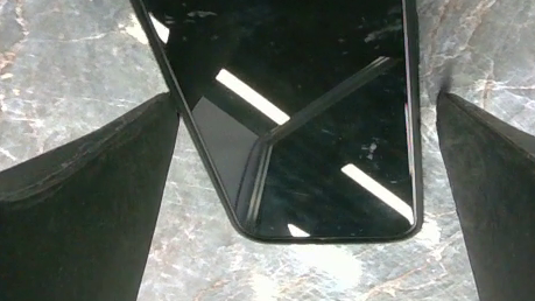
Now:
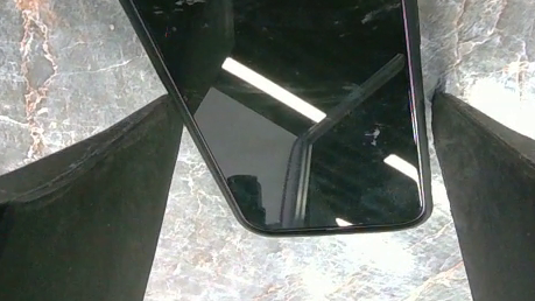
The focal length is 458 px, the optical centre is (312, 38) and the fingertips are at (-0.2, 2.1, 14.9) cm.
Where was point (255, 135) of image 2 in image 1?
[221, 132]
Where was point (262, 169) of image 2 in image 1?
[223, 166]
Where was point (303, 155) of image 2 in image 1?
[262, 156]
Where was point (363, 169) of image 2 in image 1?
[321, 175]
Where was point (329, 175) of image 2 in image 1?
[285, 178]
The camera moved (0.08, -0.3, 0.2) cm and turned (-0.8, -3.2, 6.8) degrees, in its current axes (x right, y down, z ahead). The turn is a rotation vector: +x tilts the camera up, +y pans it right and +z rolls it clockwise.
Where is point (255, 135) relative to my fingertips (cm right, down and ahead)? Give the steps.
In image 1: (221, 132)
Lens distortion: small
Corrected for the turn = (221, 132) rotated by (0.8, 3.2, -6.8) degrees = (259, 133)
Parallax in x = 259 - 255 = 4 px, too small to triangulate
Depth ~ 15.2 cm
Right of the camera = (x - centre x) * depth / focal length = (255 - 312) * 15.2 / 458 = -1.9 cm
Down from the camera = (y - centre y) * depth / focal length = (135 - 38) * 15.2 / 458 = 3.2 cm
Offset = (right, down, depth) - fingertips = (-1.9, 3.2, 15.2) - (-0.2, 2.1, 14.9) = (-1.7, 1.1, 0.3) cm
Between the fingers? yes
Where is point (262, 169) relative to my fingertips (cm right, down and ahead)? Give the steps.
In image 1: (223, 166)
Lens distortion: small
Corrected for the turn = (223, 166) rotated by (0.8, 3.2, -6.8) degrees = (265, 166)
Parallax in x = 265 - 262 = 3 px, too small to triangulate
Depth ~ 16.2 cm
Right of the camera = (x - centre x) * depth / focal length = (262 - 312) * 16.2 / 458 = -1.8 cm
Down from the camera = (y - centre y) * depth / focal length = (169 - 38) * 16.2 / 458 = 4.6 cm
Offset = (right, down, depth) - fingertips = (-1.8, 4.6, 16.2) - (-0.2, 2.1, 14.9) = (-1.6, 2.5, 1.3) cm
Between the fingers? no
